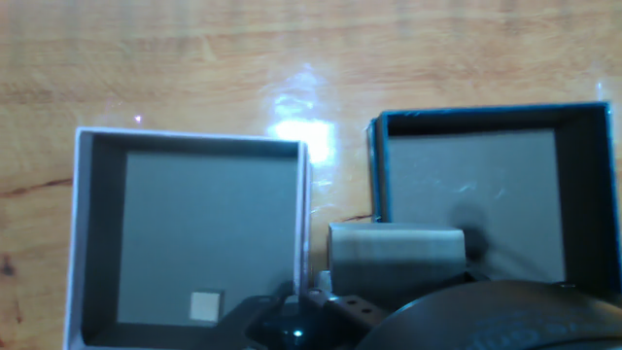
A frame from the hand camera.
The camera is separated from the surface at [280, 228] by 35.1 centimeters.
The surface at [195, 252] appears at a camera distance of 34.8 centimeters.
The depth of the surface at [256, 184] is 35.1 centimeters.
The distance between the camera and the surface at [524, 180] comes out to 35.2 centimeters.
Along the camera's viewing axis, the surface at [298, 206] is 27.8 centimeters out.
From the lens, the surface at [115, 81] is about 36.0 centimeters away.
